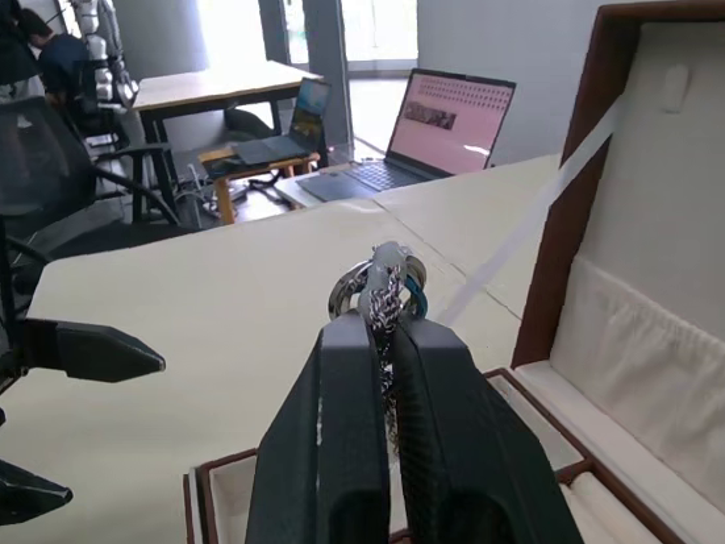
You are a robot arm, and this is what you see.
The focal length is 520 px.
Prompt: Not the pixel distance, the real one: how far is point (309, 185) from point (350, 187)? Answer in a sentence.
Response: distance from point (309, 185) to point (350, 187) is roughly 10.0 centimeters

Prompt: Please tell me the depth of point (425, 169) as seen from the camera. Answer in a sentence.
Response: In camera coordinates, point (425, 169) has a depth of 113.7 centimeters.

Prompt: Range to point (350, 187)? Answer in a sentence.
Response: The picture puts point (350, 187) at a depth of 109.1 centimeters.

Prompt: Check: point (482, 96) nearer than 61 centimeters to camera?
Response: no

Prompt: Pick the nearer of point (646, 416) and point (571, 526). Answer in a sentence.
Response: From the camera's viewpoint, the closer of point (646, 416) and point (571, 526) is point (571, 526).

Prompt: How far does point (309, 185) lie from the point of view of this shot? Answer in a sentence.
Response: Looking through the camera, point (309, 185) is about 113.2 centimeters away.

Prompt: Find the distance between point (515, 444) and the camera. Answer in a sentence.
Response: Point (515, 444) appears at a camera distance of 6.6 centimeters.

